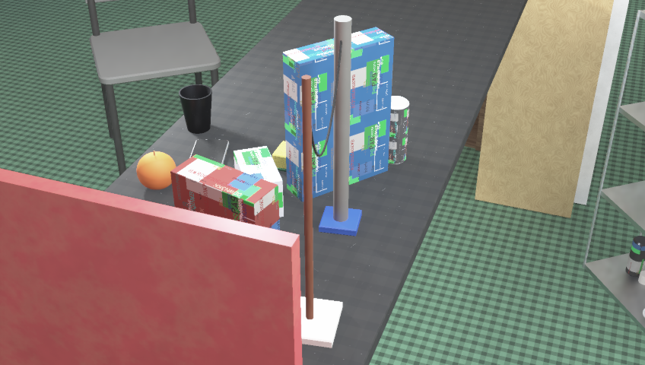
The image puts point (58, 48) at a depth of 13.9 ft.
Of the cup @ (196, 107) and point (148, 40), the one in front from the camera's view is the cup @ (196, 107).
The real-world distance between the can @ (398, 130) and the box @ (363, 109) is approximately 0.4 ft.
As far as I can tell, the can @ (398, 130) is 5.4 ft from the camera.
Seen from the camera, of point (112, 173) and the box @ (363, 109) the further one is point (112, 173).
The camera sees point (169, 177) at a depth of 5.2 ft.
